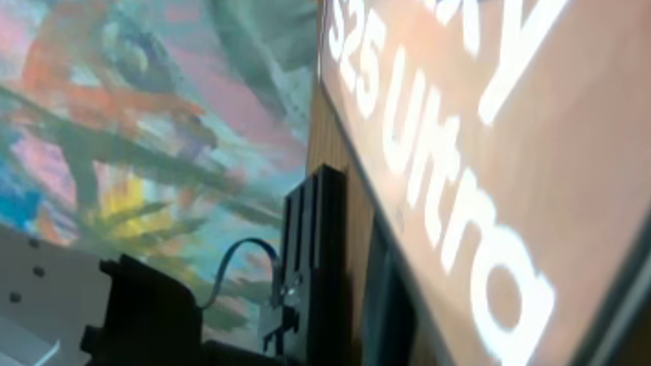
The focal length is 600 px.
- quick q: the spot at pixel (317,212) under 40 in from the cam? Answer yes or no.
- yes
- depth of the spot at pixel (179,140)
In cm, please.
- 104.7 cm
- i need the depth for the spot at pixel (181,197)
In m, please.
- 1.169 m
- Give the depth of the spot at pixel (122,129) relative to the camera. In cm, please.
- 103.7 cm
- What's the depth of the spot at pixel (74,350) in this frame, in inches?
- 11.7 in
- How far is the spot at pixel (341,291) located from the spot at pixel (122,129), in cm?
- 71.6 cm
